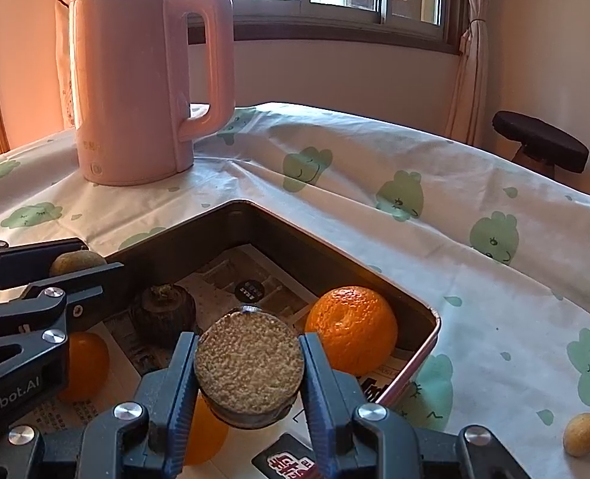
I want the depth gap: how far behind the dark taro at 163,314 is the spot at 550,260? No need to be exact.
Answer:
about 70 mm
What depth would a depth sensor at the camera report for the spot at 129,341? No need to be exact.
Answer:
about 182 mm
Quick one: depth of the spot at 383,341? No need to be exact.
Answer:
about 161 mm
